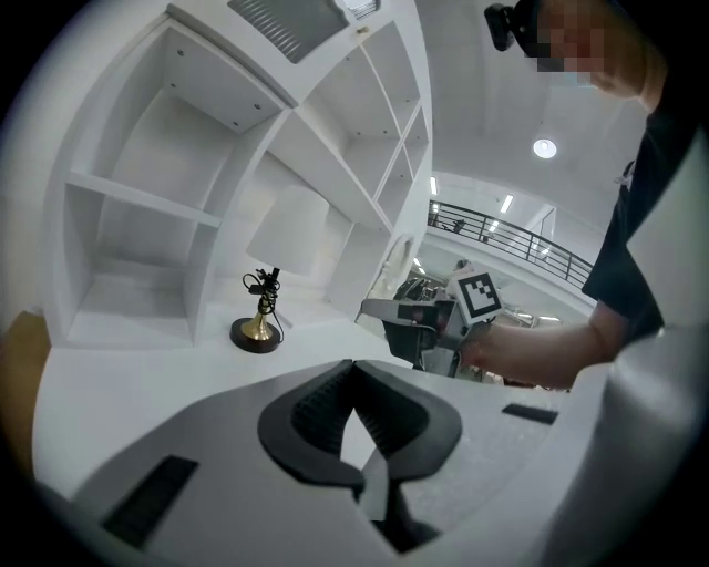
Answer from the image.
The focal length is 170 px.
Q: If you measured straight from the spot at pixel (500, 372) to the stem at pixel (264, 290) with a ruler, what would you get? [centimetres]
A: Looks like 46 cm.
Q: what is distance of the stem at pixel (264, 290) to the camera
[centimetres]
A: Roughly 37 cm.
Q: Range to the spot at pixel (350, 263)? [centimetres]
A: It's 89 cm away.
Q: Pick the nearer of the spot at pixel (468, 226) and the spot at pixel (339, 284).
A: Looks like the spot at pixel (339, 284).
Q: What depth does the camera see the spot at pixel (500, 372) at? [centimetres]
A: Somewhere near 16 cm.
